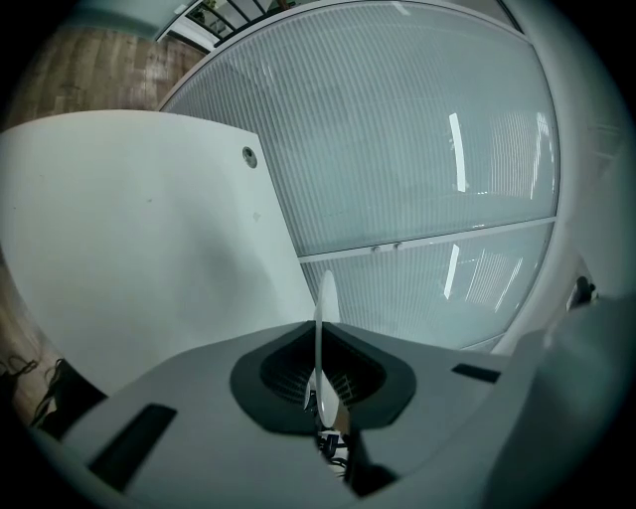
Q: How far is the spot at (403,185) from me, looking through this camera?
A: 19.3 in
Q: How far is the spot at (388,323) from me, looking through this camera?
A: 32.5 in
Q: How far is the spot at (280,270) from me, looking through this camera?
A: 18.7 in
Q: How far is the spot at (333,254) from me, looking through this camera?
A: 25.3 in
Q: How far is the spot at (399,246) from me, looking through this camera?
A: 22.5 in
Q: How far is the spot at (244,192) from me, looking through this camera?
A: 13.6 in
